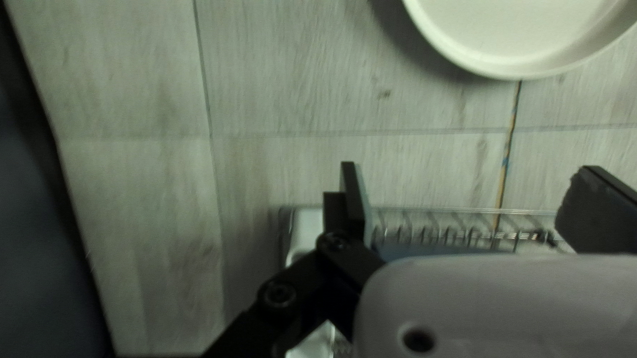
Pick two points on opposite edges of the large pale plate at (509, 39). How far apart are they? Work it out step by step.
Physical size ≈ 16.9 cm
Edge pixels: (427, 39), (616, 39)
Size in pixels = 616 - 427 = 189 px
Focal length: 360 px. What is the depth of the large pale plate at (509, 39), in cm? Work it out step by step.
Distance from the camera = focal length · physical size / size in pixels = 360 · 16.9 / 189 = 32.2 cm
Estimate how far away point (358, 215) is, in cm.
11.1
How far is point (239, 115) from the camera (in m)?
0.354
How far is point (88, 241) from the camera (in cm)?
39.2
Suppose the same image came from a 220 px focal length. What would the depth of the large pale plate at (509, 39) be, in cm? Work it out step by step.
Distance from the camera = focal length · physical size / size in pixels = 220 · 16.9 / 189 = 19.7 cm
